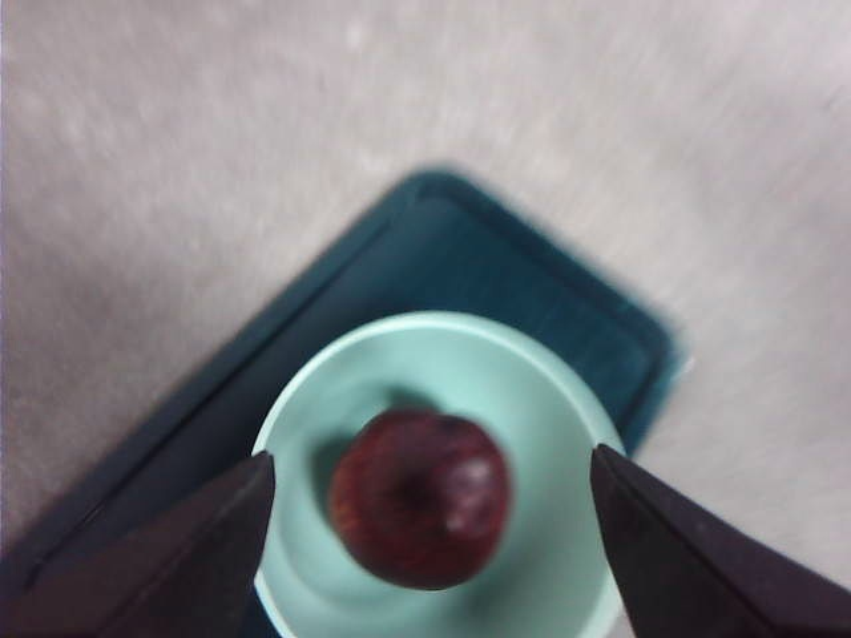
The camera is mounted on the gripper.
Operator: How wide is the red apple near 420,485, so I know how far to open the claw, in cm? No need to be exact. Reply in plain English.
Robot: The real width of the red apple near 420,485 is roughly 6 cm.
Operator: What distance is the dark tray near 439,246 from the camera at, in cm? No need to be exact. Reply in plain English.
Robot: The z-distance from the camera to the dark tray near 439,246 is 29 cm.
